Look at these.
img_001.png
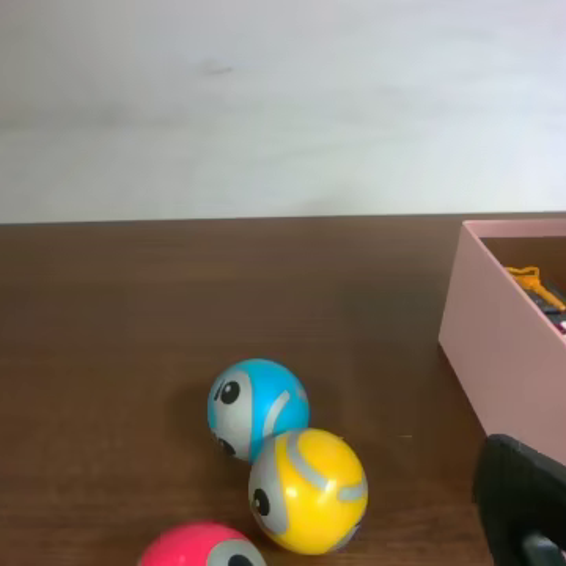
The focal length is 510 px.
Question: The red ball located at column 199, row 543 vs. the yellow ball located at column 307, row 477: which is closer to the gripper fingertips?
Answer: the red ball

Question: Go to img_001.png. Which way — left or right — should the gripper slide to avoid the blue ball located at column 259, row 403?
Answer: left

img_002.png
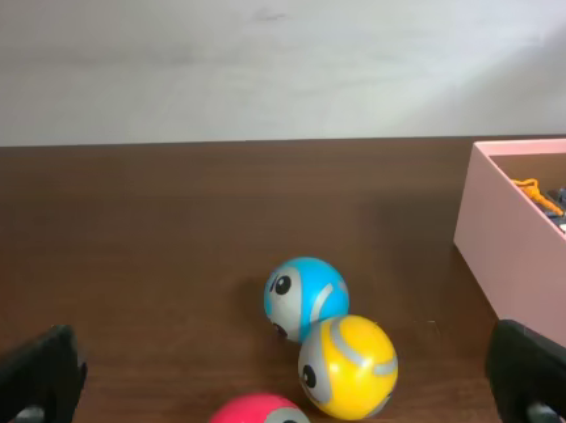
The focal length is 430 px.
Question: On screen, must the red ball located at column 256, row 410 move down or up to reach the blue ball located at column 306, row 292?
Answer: up

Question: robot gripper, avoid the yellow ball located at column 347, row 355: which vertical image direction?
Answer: up

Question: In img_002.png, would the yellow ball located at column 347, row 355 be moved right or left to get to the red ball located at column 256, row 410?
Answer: left

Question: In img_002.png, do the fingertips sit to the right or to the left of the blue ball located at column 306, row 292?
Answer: left

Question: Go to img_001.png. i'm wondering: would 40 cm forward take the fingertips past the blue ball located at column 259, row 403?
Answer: yes

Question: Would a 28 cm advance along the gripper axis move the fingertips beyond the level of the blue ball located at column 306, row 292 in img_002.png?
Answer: yes

